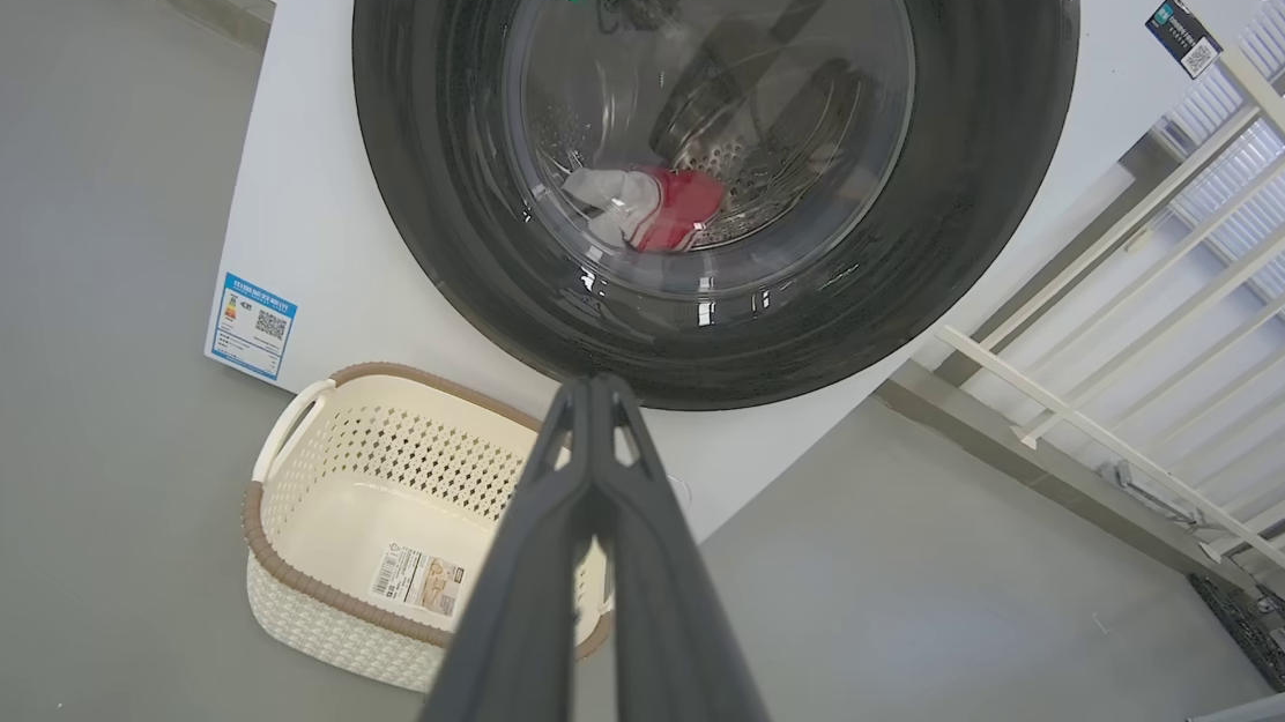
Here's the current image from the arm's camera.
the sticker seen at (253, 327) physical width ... 63 mm
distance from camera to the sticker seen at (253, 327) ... 507 mm
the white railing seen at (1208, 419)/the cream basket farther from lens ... The white railing
